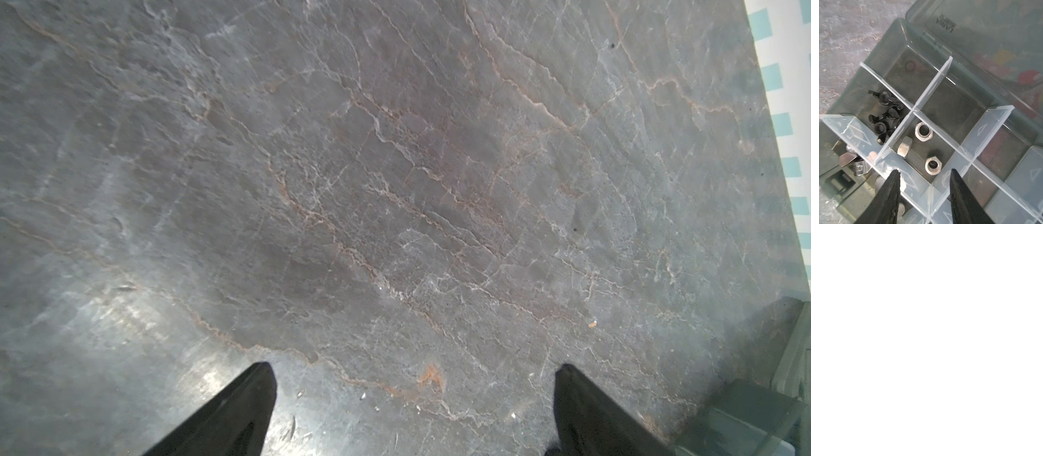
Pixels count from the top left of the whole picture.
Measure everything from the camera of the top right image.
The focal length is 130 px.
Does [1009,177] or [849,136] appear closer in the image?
[849,136]

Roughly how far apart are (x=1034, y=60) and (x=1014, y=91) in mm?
48

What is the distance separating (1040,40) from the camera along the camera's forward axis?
0.585 ft

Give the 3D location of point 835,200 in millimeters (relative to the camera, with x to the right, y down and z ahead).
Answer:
(-102, 88, 131)

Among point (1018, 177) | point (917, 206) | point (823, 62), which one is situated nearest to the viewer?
point (917, 206)

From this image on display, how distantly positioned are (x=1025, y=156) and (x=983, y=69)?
0.395 ft

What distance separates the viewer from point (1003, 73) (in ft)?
0.586

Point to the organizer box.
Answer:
(888, 43)

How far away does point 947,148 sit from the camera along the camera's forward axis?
0.177 meters

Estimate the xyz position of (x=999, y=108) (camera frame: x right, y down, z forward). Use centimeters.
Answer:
(7.5, -0.4, 14.0)

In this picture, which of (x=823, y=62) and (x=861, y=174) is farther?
(x=823, y=62)

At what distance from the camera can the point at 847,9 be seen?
0.186 metres

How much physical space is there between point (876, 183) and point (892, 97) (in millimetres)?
109

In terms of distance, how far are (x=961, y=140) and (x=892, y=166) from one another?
94 mm

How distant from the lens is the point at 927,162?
0.553ft

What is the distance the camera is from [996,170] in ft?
0.576

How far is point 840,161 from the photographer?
16.4 cm

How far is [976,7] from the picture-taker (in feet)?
0.588
